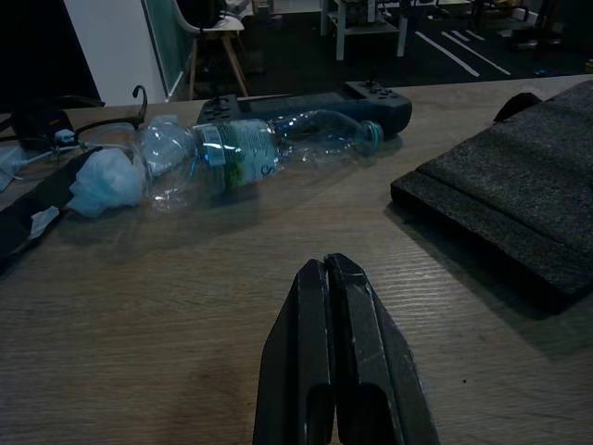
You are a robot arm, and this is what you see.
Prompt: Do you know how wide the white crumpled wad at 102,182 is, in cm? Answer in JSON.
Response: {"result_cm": 5.6}

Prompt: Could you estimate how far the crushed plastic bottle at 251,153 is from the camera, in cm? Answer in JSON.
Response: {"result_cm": 28.0}

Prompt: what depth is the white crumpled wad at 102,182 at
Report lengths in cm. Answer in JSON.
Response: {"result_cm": 27.6}

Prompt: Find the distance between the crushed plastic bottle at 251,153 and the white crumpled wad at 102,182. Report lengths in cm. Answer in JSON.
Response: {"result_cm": 11.1}

